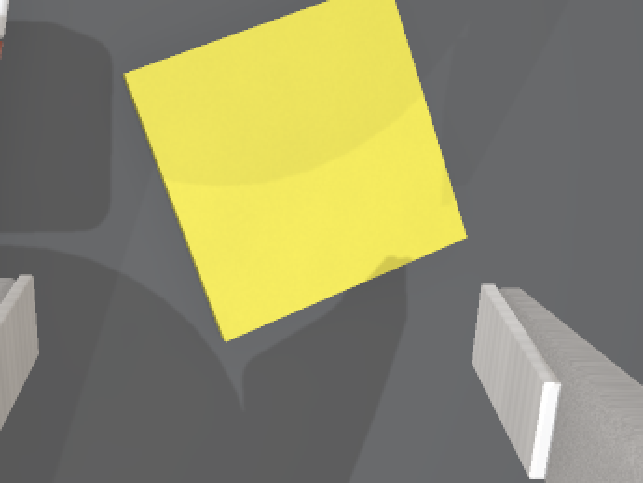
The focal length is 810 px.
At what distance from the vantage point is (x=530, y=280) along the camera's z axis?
18.3cm

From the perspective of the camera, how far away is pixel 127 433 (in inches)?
6.22

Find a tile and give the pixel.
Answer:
(299,157)

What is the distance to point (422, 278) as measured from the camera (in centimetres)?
17.4

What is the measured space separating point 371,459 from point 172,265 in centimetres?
6.1

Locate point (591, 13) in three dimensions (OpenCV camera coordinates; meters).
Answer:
(0.058, -0.049, 0.179)

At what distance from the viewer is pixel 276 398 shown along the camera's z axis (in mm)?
167

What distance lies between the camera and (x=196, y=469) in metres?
0.164

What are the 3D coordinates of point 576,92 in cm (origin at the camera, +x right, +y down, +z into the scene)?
(5.5, -3.2, 18.0)

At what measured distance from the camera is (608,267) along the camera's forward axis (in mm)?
190

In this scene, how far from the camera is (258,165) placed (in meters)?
0.155

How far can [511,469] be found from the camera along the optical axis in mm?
189
